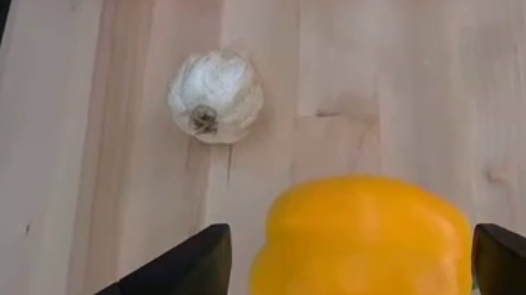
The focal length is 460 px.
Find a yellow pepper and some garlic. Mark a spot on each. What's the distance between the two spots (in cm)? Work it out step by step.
Yellow pepper: at (360, 274), depth ≈ 15.2 cm
Garlic: at (214, 89), depth ≈ 20.7 cm
Offset in the image plane ≈ 9.4 cm
Depth offset = 20.7 − 15.2 = 5.5 cm
Total distance = √(offset in the image plane² + depth offset²) = √(9.4² + 5.5²) = 10.9 cm
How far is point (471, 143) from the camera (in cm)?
23.0
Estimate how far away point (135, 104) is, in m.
0.257
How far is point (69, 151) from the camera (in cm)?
25.4
